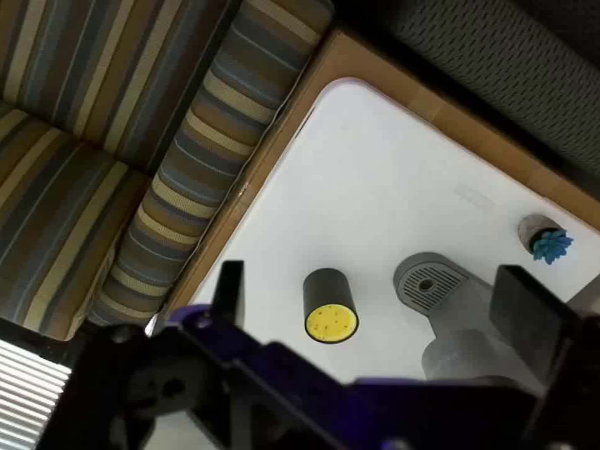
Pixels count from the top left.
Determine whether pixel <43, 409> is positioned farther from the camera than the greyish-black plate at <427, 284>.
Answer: Yes
